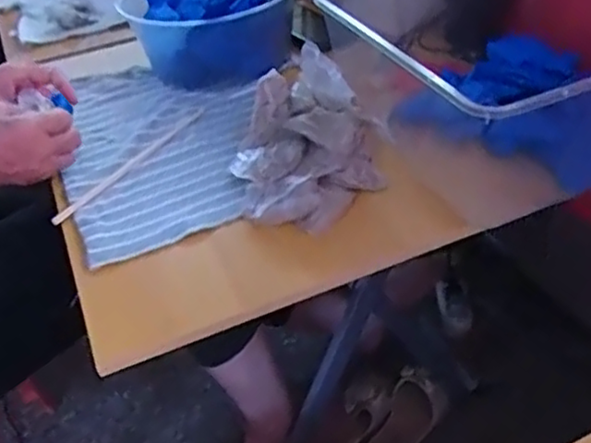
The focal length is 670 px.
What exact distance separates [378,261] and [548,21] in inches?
18.93

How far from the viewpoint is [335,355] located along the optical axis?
86.7cm

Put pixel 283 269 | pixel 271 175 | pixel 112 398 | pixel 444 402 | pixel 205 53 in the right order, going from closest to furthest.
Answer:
pixel 283 269, pixel 271 175, pixel 205 53, pixel 444 402, pixel 112 398

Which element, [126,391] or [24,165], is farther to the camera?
[126,391]

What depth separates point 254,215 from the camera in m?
0.635

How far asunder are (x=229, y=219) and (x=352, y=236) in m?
0.126

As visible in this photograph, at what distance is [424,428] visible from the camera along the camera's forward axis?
1057mm

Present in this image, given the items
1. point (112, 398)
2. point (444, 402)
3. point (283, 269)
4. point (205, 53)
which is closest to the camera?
point (283, 269)

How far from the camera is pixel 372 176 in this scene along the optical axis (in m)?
0.689

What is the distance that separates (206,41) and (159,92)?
0.095m

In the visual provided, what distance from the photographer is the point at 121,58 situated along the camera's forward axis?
107.5 cm

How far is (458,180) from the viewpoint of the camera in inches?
26.14

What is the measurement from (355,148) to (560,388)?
2.283ft

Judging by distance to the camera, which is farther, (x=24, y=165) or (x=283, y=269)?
(x=24, y=165)

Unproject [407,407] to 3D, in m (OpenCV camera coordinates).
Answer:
(0.180, 0.299, 1.069)

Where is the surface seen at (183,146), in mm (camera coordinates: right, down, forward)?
(-130, -88, 786)

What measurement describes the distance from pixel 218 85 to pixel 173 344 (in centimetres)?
48.3

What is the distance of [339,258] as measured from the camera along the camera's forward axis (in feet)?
1.960

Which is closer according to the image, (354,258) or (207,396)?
(354,258)

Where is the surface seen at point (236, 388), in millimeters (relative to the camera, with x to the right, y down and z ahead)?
(-77, 221, 894)

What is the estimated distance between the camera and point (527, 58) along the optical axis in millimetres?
808

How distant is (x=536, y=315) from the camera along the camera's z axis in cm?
119.6

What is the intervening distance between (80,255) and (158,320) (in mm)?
135
